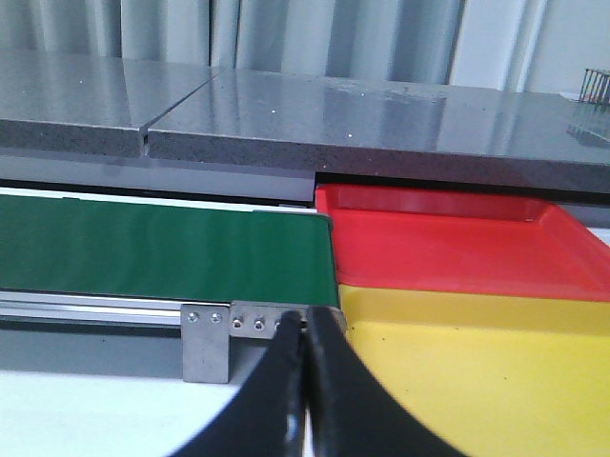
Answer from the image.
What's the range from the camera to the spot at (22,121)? 23.6 inches
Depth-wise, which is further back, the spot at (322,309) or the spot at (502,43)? the spot at (502,43)
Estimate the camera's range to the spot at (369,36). 50.2 inches
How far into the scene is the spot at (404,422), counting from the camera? 2.7 inches
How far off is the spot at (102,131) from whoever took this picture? 23.6 inches
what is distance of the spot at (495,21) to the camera 46.3 inches
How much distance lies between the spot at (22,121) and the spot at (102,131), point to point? 4.0 inches
